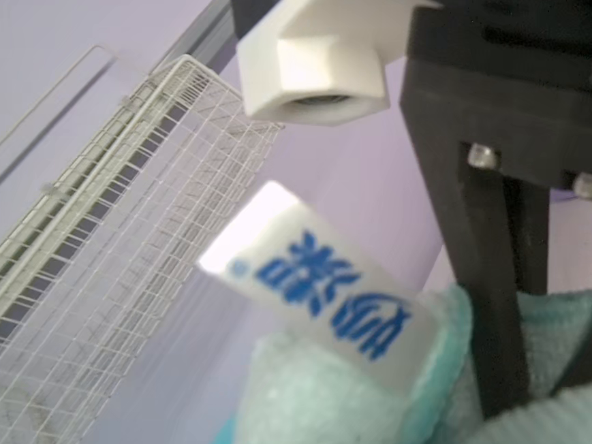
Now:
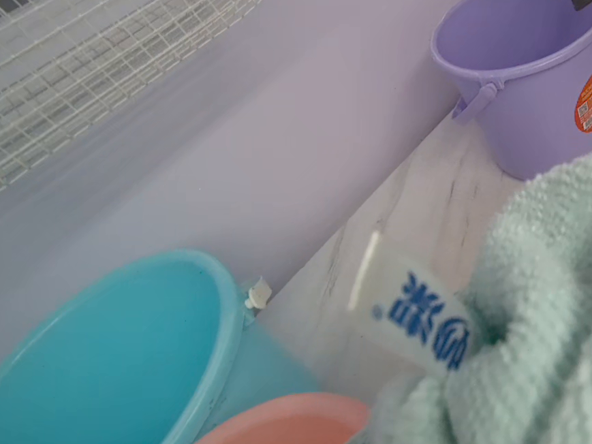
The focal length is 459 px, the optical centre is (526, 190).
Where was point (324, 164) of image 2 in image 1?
[384, 251]
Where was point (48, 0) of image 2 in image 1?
[118, 206]
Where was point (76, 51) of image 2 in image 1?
[152, 238]
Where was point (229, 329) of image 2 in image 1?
hidden
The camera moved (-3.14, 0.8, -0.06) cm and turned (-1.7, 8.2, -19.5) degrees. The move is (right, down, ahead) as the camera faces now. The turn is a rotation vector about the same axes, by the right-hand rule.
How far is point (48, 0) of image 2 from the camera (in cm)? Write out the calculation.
Same point in image 1: (118, 206)
Lens distortion: small, but non-square pixels can throw off triangulation
Depth ≈ 36.4 cm
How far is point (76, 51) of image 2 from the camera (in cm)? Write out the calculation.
Same point in image 1: (152, 238)
Lens distortion: small, but non-square pixels can throw off triangulation
Depth ≈ 38.4 cm
